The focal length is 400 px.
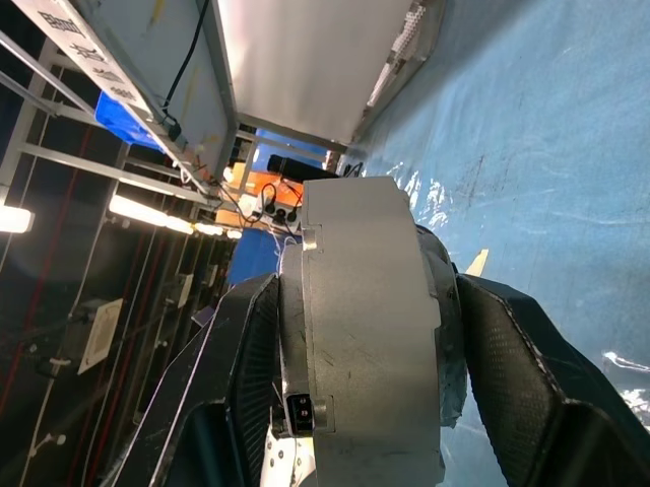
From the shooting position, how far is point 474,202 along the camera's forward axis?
0.35 meters

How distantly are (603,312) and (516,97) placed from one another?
20.6 centimetres

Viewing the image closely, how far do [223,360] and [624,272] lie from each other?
20.3 cm

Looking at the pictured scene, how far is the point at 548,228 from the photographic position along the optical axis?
250 millimetres

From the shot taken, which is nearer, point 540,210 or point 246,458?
point 246,458

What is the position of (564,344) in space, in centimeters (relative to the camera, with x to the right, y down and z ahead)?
(4.2, 1.7, 6.8)

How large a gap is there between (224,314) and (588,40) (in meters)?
0.30

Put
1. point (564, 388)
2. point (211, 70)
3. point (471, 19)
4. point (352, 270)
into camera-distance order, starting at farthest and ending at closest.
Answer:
point (211, 70)
point (471, 19)
point (352, 270)
point (564, 388)

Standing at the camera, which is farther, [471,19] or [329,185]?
[471,19]

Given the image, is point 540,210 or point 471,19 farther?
point 471,19

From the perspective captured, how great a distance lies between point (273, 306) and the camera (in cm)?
9.1

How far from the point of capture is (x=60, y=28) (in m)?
0.37

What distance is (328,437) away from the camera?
80 millimetres

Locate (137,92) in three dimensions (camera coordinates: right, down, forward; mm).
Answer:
(-233, -197, 509)

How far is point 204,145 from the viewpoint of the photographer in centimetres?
98.3

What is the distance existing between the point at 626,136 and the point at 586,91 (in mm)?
55

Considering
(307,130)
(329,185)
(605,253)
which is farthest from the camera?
(307,130)

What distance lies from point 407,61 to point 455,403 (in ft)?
2.42

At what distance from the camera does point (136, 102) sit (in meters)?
0.54

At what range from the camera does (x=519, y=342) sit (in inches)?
2.76

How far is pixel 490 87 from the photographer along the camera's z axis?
383mm

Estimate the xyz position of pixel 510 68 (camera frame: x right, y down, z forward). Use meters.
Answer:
(0.169, -0.158, 0.352)

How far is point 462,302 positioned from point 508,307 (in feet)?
0.07
